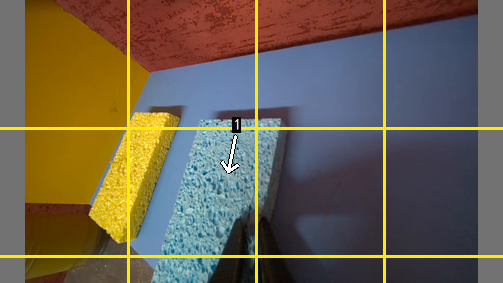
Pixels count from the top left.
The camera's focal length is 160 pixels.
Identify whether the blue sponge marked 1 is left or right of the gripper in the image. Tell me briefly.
The blue sponge marked 1? left.

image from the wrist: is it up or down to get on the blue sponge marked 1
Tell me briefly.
Move up in the image.

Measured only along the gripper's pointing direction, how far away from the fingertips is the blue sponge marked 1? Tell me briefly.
Something like 2.3 centimeters.

